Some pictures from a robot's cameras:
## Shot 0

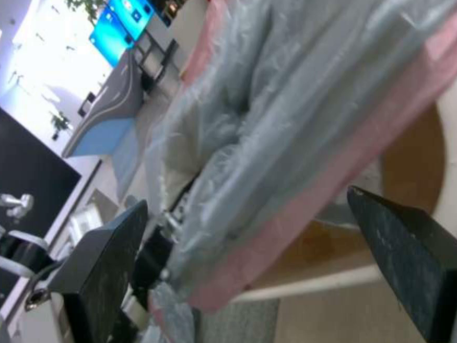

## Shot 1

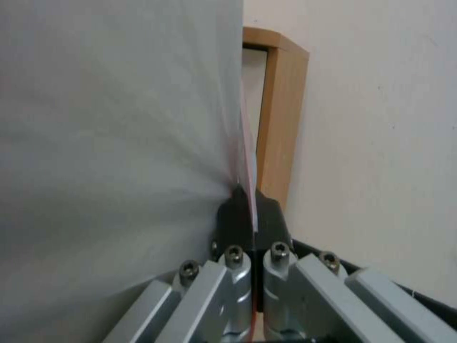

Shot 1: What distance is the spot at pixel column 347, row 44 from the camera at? about 56.0 centimetres
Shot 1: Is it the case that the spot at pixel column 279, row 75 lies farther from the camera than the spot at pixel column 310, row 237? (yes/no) no
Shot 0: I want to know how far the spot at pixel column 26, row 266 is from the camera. about 215.2 centimetres
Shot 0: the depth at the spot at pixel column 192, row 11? about 108.0 centimetres
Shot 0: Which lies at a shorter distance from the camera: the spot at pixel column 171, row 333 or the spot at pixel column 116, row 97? the spot at pixel column 171, row 333
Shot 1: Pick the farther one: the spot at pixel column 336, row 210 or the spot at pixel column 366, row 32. the spot at pixel column 336, row 210
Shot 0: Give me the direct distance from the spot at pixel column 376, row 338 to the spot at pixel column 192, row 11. about 105.0 centimetres
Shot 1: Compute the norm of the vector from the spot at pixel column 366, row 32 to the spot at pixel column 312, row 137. about 22.1 centimetres
